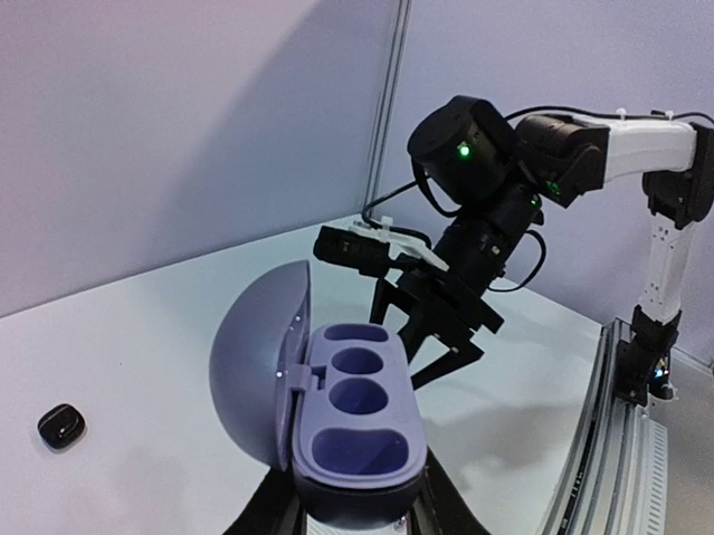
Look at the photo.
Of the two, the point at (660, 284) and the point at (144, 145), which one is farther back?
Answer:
The point at (144, 145).
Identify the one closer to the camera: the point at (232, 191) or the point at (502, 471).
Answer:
The point at (502, 471).
